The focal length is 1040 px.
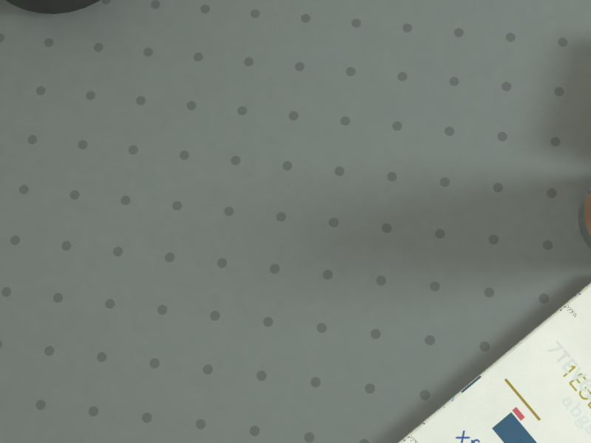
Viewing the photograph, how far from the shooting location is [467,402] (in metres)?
0.538

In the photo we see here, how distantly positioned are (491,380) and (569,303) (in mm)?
58

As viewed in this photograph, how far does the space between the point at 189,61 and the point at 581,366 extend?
27.2 centimetres

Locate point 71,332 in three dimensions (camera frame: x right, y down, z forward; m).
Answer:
(-0.122, 0.061, 0.569)

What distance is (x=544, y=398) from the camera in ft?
1.761

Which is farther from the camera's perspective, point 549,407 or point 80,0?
point 80,0

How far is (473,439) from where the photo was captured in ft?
1.753

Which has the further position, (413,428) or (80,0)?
(80,0)

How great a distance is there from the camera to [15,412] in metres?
0.562

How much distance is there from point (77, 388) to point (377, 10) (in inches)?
10.60

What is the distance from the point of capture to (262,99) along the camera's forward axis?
589 mm

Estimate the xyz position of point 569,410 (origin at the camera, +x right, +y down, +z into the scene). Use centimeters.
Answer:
(14.1, 9.7, 53.5)

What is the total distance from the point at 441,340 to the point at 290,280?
3.44 inches

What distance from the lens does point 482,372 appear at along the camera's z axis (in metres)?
0.551

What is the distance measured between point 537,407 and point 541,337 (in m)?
0.036

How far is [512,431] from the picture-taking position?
0.534 m

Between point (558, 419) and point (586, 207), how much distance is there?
0.111m

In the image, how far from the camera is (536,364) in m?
0.540

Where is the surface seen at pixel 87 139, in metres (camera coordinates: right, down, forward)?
(-0.117, -0.046, 0.590)

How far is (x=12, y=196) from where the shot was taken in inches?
23.04
